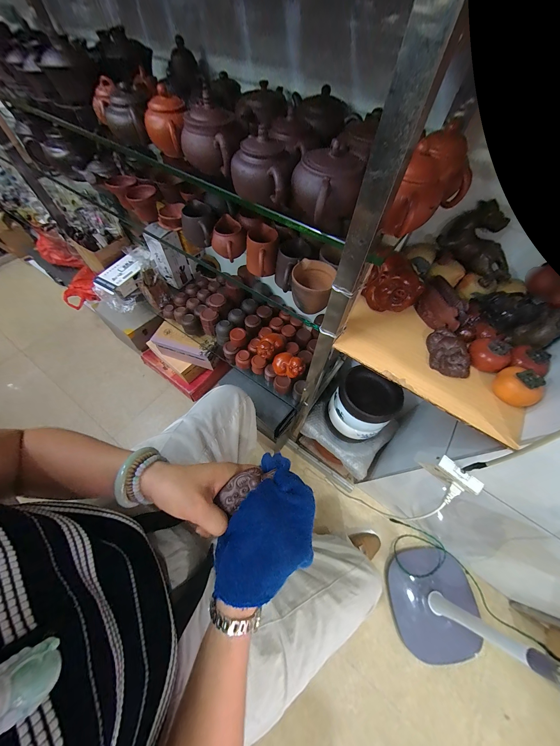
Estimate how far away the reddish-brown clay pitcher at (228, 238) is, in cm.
53.4
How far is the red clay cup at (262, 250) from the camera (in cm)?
51.0
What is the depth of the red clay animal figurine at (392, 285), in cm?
45.3
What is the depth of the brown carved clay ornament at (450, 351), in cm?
41.0
